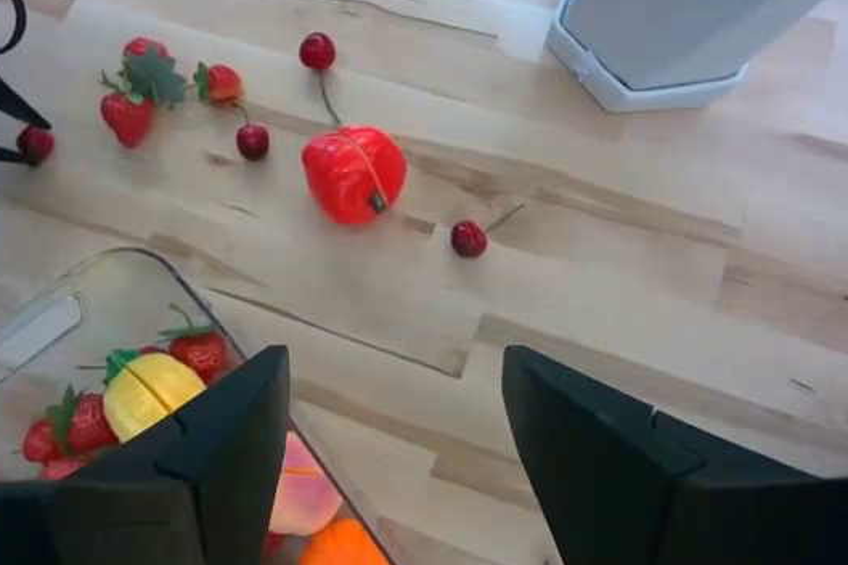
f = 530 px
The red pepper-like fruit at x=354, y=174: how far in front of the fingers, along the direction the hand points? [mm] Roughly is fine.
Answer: 202 mm
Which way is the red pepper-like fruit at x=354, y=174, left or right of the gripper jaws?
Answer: Left
